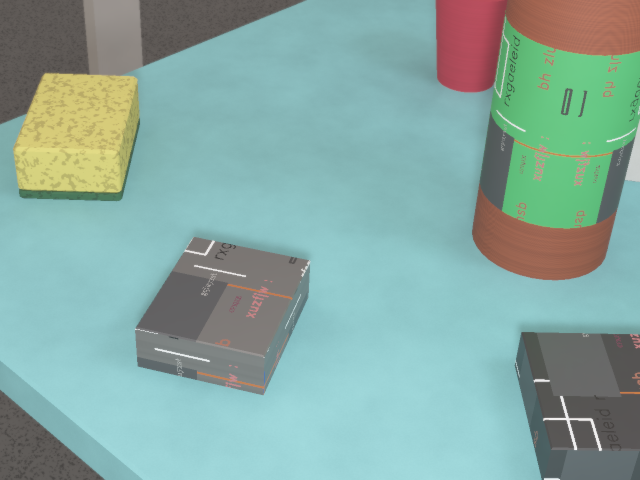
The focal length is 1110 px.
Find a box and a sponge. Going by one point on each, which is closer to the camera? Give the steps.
Box: pixel (224, 315), depth: about 60.8 cm
Sponge: pixel (78, 138), depth: about 73.0 cm
Compare the depths: 60.8 < 73.0
Closer to the camera: box
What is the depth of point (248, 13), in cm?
319.2
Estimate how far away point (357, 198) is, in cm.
75.8
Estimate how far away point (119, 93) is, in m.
0.780
